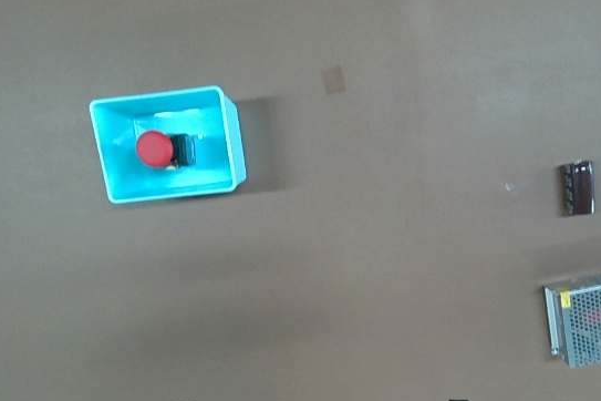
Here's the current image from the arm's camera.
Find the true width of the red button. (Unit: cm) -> 3.7 cm, roughly.
